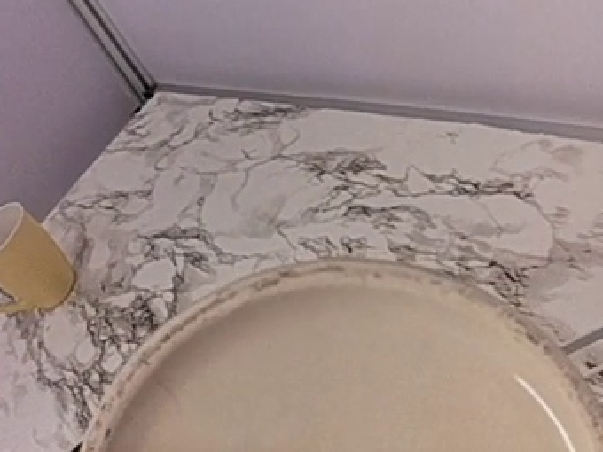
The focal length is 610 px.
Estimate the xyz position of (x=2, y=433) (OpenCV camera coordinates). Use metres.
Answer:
(-0.297, 0.212, 0.540)

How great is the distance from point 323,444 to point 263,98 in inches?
26.07

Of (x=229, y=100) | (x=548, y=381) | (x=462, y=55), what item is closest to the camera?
(x=548, y=381)

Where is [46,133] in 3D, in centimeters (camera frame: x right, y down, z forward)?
(-36.5, -12.5, 81.7)

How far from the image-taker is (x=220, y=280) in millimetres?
546

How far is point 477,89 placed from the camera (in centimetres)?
52.8

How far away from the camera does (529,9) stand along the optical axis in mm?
425

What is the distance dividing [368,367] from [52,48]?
845mm

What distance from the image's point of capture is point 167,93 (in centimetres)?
83.6

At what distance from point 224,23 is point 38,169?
0.356 metres

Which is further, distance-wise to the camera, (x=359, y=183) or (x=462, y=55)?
(x=359, y=183)

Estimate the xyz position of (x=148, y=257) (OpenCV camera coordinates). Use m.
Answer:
(-0.156, 0.034, 0.612)

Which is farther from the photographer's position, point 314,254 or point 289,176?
point 289,176

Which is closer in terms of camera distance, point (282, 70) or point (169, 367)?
point (169, 367)

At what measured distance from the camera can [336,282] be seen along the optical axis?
81mm

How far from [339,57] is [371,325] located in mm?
559

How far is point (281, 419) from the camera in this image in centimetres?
7.8

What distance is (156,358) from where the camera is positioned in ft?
0.262

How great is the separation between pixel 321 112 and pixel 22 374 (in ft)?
1.387

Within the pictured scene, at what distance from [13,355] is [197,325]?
625 mm

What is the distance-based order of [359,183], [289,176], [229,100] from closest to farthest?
[359,183] → [289,176] → [229,100]

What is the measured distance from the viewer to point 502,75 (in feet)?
1.627

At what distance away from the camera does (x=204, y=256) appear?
0.578 metres
